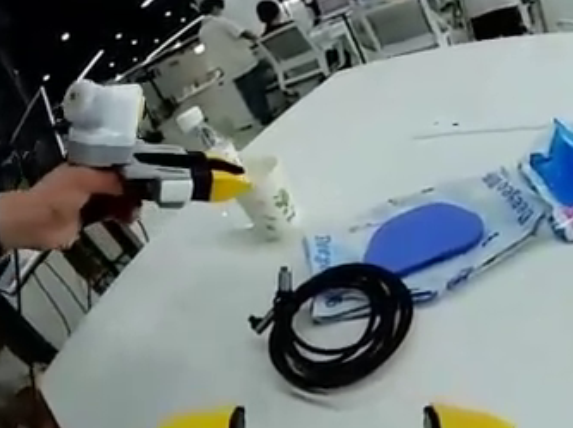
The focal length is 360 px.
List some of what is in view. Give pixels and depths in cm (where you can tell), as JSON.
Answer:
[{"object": "bag", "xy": [506, 201], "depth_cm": 27.3}, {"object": "cup", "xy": [267, 198], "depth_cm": 41.1}, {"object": "cable", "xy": [339, 322]}]

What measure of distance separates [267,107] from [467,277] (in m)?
3.721

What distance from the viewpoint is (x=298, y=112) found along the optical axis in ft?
2.955

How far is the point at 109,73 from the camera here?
5.244 m

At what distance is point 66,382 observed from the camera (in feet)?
1.342

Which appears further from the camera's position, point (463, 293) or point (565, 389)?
point (463, 293)

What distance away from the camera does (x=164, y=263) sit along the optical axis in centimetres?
54.0

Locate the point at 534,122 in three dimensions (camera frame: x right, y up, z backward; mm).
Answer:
(311, 128, -379)

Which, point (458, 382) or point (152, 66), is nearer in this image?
point (458, 382)

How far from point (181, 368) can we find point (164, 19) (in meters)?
6.227

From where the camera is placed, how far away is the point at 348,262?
32.4 centimetres

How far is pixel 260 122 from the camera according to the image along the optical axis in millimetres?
3905

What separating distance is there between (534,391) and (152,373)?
13.65 inches

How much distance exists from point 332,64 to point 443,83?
246.8cm

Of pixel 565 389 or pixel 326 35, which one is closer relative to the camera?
pixel 565 389

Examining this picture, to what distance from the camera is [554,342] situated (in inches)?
6.67

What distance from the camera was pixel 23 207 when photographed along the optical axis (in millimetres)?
269

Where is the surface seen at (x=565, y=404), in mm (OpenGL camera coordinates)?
(153, -103, -136)
